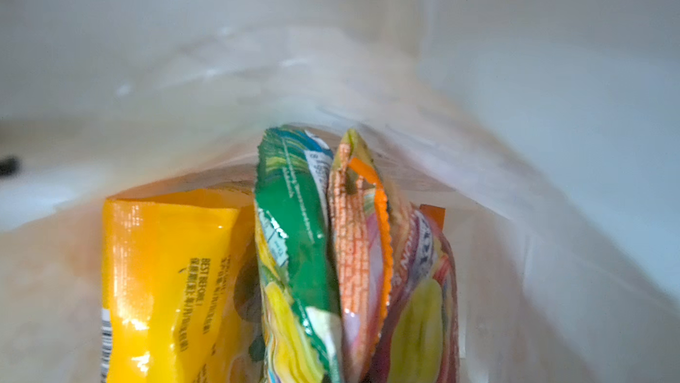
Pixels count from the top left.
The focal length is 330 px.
If a sideways scanning beam hits the green packet located at (303, 373) after the yellow packet located at (180, 298), is it travelling toward the left or right?
Right.
From the camera's view, does putting your hand on the right side of the yellow packet located at (180, 298) and pushing move the yellow packet located at (180, 298) toward the green packet located at (303, 373)?
No.
Suppose you list the objects from nearest to farthest relative to the camera. Is the green packet located at (303, 373) listed earlier than the yellow packet located at (180, 298)?
Yes.
If the two were slid sideways, each keeping its distance from the camera, until they overlapped in the picture, which of the green packet located at (303, 373) or the yellow packet located at (180, 298) would be partly hidden?
The yellow packet.
